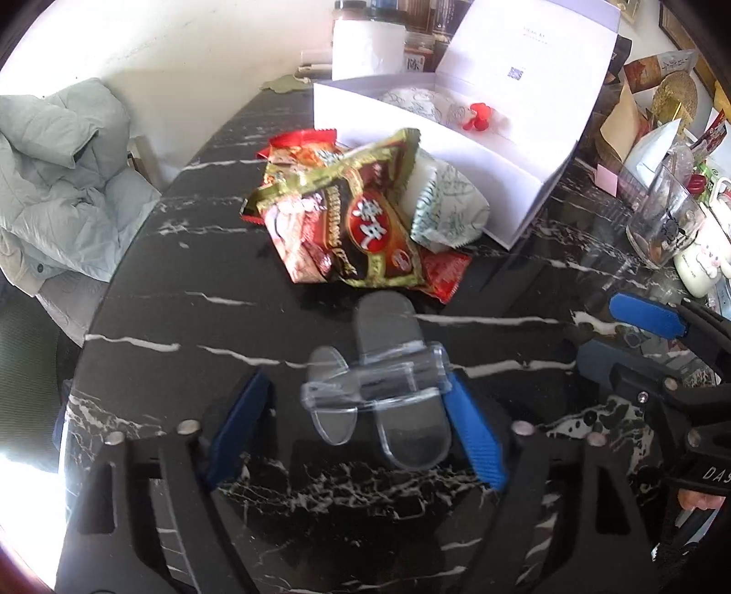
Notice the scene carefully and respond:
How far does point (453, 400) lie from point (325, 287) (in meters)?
0.089

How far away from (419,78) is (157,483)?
0.471 metres

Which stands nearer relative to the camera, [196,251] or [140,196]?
[196,251]

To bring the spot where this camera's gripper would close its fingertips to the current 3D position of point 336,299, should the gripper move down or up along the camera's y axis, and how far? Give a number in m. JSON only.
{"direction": "up", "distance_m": 0.031}

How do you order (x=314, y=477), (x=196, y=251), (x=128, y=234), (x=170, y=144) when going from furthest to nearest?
(x=170, y=144) → (x=128, y=234) → (x=196, y=251) → (x=314, y=477)

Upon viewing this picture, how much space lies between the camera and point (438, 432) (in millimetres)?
111

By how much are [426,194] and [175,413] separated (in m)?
0.162

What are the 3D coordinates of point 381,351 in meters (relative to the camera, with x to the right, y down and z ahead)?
(0.010, 0.024, 0.113)

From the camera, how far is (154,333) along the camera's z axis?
130 millimetres

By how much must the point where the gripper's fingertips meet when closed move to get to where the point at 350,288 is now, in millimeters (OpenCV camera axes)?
(-3, -37, 23)

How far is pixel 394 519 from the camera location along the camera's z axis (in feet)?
0.291

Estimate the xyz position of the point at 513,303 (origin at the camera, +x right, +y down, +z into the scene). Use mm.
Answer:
(97, 6, 154)

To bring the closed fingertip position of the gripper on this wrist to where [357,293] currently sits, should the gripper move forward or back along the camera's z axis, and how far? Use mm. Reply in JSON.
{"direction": "forward", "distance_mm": 21}

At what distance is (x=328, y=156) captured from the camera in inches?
6.13

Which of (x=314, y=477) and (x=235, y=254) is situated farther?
(x=235, y=254)

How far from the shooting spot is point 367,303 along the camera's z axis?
0.410ft

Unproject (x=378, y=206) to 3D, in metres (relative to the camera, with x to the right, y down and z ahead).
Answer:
(0.009, -0.038, 0.119)

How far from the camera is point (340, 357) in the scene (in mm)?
129

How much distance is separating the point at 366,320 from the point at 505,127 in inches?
13.79

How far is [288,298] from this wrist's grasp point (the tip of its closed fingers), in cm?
5.1

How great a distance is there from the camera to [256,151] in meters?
0.240

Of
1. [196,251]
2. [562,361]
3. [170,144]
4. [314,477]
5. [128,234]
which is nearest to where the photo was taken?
[314,477]

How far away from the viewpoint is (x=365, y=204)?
0.116 metres

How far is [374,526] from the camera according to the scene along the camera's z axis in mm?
87

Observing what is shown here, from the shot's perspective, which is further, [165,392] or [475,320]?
[475,320]

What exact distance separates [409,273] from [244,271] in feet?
0.313

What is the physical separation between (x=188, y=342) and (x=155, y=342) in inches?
0.94
